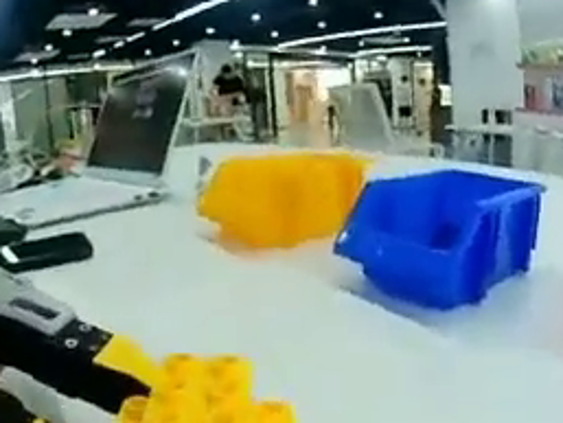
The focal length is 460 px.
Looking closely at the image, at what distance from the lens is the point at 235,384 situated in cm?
13.8

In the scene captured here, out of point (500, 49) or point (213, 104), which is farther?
point (213, 104)

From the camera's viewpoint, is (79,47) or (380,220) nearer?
(380,220)

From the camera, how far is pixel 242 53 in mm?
5303

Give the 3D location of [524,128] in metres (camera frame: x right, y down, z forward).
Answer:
(1.998, -0.693, 3.341)

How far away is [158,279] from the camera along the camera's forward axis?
39.6 centimetres

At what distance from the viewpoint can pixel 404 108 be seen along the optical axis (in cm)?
515.3

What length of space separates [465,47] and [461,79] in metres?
0.389

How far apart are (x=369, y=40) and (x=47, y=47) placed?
3.972m

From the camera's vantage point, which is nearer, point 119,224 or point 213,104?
point 119,224

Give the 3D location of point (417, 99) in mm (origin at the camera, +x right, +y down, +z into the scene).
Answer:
(1625, -1305, 5166)

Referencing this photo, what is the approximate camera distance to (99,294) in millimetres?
362

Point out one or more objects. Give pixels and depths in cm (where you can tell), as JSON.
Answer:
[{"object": "yellow bin", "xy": [283, 196], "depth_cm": 46.4}, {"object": "dark phone", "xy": [38, 246], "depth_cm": 45.5}, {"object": "laptop", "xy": [128, 139], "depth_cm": 82.9}, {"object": "blue bin", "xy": [437, 237]}]

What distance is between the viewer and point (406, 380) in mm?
237

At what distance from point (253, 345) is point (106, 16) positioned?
560.8cm

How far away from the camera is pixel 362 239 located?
35.8 cm

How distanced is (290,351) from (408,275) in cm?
10.9

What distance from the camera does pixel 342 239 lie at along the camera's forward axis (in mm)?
370
